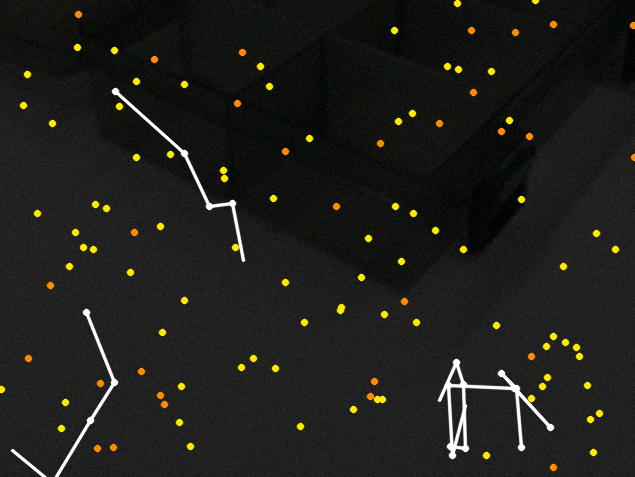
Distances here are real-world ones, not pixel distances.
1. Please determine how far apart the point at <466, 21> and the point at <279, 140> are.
9.8 centimetres
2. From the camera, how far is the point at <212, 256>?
25.5 centimetres
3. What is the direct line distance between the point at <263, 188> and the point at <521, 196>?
7.8 centimetres
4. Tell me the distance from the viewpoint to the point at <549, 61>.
25.8 centimetres
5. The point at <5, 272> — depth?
24.8 centimetres
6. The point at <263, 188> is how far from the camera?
25.7 centimetres
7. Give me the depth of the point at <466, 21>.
29.6 centimetres
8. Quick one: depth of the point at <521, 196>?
26.3 centimetres
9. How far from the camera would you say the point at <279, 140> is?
23.6 centimetres
